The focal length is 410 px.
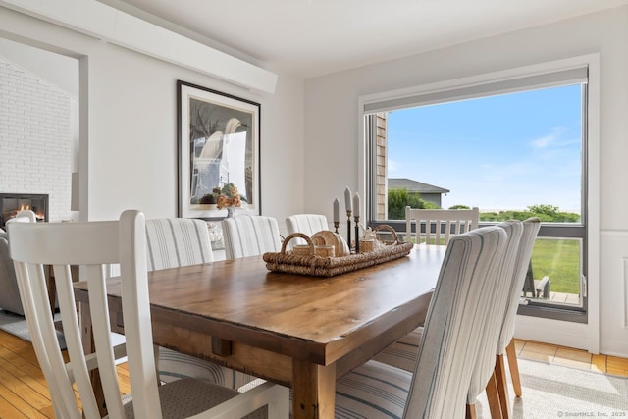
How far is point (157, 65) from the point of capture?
9.77ft

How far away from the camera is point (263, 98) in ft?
12.8

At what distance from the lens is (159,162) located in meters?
3.00

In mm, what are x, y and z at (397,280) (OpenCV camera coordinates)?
(296, 249, 1435)

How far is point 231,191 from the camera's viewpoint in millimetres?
3484

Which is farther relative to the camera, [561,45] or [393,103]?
[393,103]

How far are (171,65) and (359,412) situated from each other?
2.83 meters

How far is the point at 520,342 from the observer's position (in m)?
3.11

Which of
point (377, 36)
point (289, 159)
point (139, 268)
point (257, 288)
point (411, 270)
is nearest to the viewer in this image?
point (139, 268)

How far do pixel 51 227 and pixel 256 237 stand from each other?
1647mm

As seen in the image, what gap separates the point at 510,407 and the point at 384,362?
1.01 meters

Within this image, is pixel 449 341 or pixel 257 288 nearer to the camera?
pixel 449 341

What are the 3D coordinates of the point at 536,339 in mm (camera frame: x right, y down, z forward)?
(1704, 993, 3123)

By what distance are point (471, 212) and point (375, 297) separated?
1.73 m

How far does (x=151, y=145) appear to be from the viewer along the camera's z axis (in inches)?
116

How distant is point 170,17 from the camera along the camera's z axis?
2963 mm

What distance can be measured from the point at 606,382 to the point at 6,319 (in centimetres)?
455

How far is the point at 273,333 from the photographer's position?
838 millimetres

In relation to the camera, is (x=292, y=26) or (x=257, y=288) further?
(x=292, y=26)

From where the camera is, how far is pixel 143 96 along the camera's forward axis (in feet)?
9.48

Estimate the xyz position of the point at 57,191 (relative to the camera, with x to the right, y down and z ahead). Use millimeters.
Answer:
(-4410, -304, 7000)

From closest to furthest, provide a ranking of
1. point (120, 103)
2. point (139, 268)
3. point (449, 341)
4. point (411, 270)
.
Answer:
point (139, 268)
point (449, 341)
point (411, 270)
point (120, 103)

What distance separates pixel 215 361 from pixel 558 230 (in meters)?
3.00
